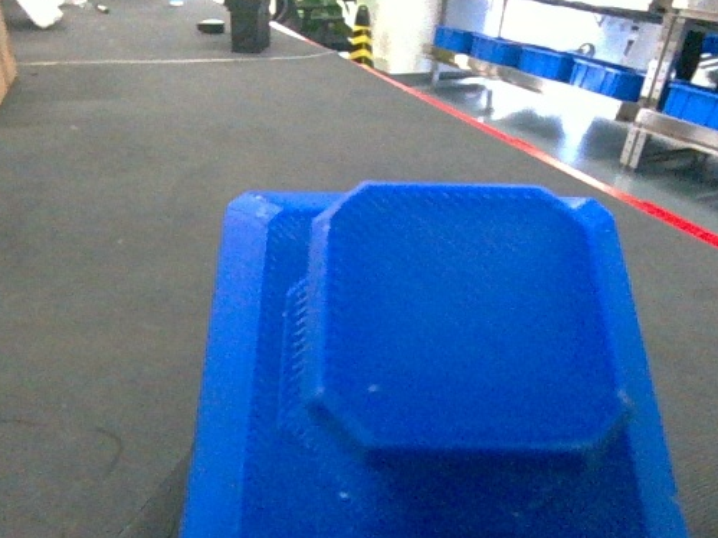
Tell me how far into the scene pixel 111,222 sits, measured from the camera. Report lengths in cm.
It's about 62.4cm away.
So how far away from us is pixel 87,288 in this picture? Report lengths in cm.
50.6cm.
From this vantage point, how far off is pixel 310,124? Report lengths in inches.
The depth is 38.6in.
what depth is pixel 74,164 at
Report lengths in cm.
Around 76.2cm.
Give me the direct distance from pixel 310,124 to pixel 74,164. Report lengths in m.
Around 0.382m.
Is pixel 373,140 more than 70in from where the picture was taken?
No.
